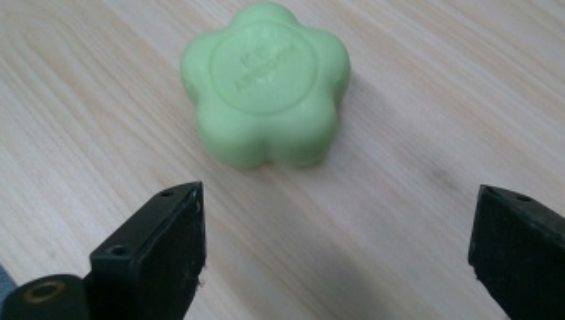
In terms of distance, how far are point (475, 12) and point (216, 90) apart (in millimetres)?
138

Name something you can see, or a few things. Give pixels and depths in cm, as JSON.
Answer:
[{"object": "green flower-shaped soap", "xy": [267, 87], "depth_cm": 13.1}]

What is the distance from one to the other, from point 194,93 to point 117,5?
8.5 centimetres

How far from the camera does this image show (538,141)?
0.524ft

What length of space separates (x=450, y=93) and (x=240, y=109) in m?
0.101

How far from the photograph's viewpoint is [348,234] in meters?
0.150

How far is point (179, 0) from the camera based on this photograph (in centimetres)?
18.8

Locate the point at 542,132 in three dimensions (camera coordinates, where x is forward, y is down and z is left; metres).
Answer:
(0.161, -0.012, -0.118)

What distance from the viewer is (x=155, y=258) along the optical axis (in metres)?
0.069

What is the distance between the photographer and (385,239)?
0.149m

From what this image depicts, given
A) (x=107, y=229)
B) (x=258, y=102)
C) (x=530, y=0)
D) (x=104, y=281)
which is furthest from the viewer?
(x=530, y=0)

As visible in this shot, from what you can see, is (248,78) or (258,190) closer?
(248,78)

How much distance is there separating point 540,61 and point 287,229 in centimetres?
14.5

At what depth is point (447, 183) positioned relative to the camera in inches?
6.11

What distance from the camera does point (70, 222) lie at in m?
0.155

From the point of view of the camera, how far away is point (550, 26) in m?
0.178

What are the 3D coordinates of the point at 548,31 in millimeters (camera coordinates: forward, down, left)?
(177, -64, -132)

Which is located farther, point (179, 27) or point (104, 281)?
point (179, 27)
